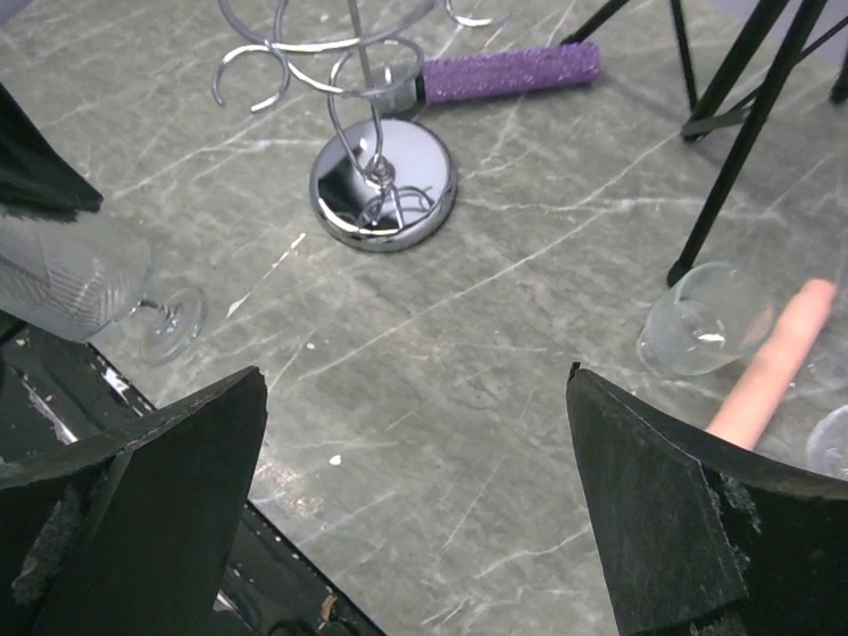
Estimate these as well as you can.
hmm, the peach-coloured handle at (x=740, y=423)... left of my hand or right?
Right

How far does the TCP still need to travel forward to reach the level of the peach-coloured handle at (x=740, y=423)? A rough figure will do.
115 millimetres

